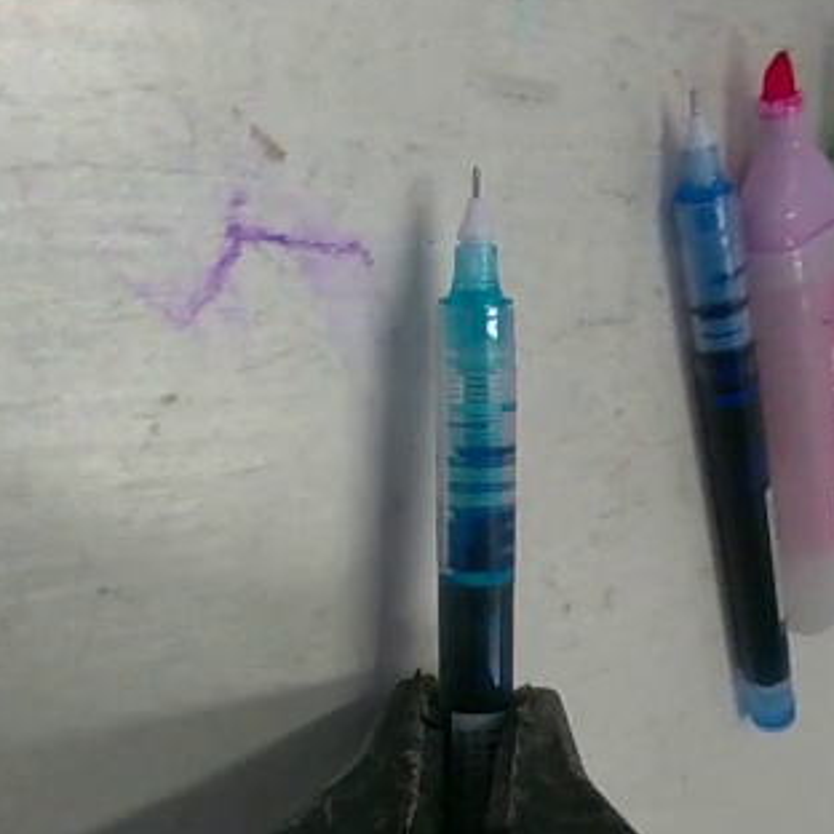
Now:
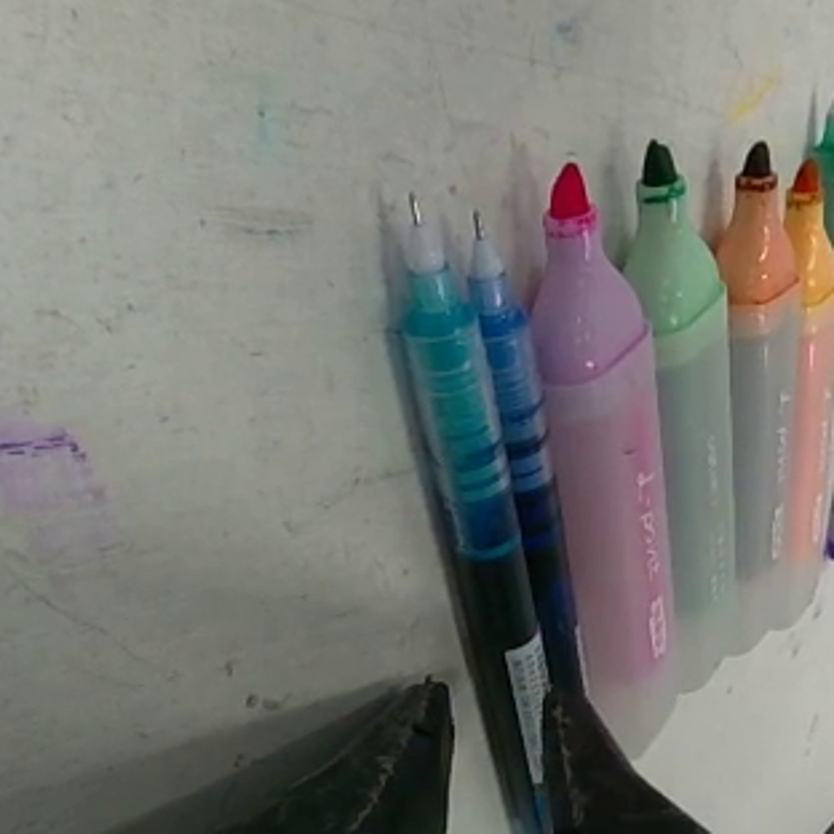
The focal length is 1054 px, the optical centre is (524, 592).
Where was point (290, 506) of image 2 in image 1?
[524, 333]
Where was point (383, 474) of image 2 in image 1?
[604, 320]
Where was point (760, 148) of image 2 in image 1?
out of view
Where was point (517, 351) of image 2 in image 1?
[725, 217]
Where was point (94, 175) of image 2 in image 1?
[392, 38]
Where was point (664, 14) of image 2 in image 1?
out of view
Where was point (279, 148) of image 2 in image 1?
[532, 26]
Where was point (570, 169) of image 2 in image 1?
[781, 57]
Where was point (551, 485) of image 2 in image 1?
[751, 345]
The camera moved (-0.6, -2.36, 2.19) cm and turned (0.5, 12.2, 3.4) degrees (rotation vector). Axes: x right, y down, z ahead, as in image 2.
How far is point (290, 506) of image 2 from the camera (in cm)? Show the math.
Same point in image 1: (524, 333)
Lens distortion: small
Corrected for the turn = (524, 333) rotated by (-0.5, -12.2, -3.4) degrees = (281, 344)
Parallax in y = 344 - 506 = -162 px
Pixels from centre = 344 - 592 = -248 px
Depth = (focal length · move down - pixels from centre · move ahead) / parallax = (1054 · (-2.36) - (-248) · 2.19) / (-162) = (-2487.44 - (-543.12)) / (-162) = -1944.32 / (-162) = 12.0 cm
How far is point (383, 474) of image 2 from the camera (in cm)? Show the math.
Same point in image 1: (604, 320)
Lens distortion: small
Corrected for the turn = (604, 320) rotated by (-0.5, -12.2, -3.4) degrees = (362, 330)
Parallax in y = 330 - 474 = -144 px
Pixels from centre = 330 - 592 = -262 px
Depth = (focal length · move down - pixels from centre · move ahead) / parallax = (1054 · (-2.36) - (-262) · 2.19) / (-144) = (-2487.44 - (-573.78)) / (-144) = -1913.66 / (-144) = 13.3 cm
